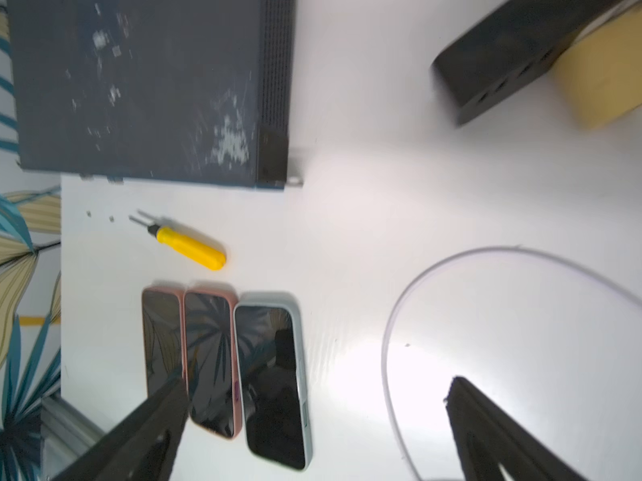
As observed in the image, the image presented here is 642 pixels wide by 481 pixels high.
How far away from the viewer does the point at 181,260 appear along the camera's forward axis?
0.32 meters

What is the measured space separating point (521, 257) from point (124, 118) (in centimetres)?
37.8

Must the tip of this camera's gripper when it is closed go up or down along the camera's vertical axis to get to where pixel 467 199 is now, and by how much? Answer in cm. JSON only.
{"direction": "up", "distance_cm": 7.6}

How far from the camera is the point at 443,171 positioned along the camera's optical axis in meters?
0.20

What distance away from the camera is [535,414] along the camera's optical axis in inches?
7.22

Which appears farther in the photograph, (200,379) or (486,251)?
(200,379)

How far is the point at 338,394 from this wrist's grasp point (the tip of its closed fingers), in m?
0.17

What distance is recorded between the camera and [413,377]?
21.5cm

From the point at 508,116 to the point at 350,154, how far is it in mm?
110

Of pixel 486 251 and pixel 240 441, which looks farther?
pixel 240 441

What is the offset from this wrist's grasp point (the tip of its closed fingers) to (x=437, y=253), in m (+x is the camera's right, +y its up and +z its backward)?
(0.087, 0.041, -0.104)

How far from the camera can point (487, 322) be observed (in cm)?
19.2

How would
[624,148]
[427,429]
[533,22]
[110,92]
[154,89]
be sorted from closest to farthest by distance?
[533,22] → [624,148] → [427,429] → [154,89] → [110,92]

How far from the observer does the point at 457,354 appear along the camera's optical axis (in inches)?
7.89

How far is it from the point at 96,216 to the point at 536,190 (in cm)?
51.8

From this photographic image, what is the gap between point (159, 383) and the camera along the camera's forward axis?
0.34 metres

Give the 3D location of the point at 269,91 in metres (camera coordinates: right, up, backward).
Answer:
(-0.042, 0.112, -0.215)

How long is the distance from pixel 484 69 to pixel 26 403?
803 millimetres

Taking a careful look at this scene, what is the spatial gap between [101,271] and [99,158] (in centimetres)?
17.4

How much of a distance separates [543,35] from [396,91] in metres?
0.09

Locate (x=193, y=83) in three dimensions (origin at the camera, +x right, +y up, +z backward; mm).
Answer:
(-112, 129, -233)

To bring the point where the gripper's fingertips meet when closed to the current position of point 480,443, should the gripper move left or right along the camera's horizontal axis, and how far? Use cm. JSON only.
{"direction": "right", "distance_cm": 4.8}

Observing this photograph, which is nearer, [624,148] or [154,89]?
[624,148]

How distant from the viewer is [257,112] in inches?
8.18

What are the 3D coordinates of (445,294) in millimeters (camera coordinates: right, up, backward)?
(91, -36, -200)

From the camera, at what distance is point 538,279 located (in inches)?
7.04

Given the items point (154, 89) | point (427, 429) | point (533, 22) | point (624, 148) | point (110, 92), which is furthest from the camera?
point (110, 92)
